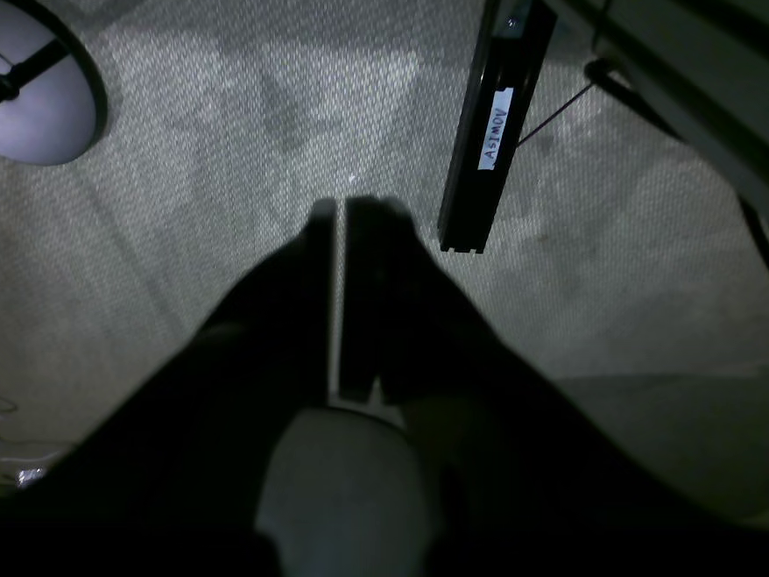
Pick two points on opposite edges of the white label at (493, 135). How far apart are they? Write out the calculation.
Physical span ~ 9.9 cm
Edge pixels: (486, 169), (504, 89)
Span in pixels = sqrt((504 - 486)**2 + (169 - 89)**2) = 82 px
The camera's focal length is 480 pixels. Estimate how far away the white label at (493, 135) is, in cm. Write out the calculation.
Distance from the camera = focal length * physical span / span in pixels = 480 * 9.9 / 82 = 58.0 cm
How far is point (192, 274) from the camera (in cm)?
80.6
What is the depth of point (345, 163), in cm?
66.3
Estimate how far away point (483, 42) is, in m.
0.53
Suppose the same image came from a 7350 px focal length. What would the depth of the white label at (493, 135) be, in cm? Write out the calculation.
Distance from the camera = focal length * physical span / span in pixels = 7350 * 9.9 / 82 = 887.4 cm
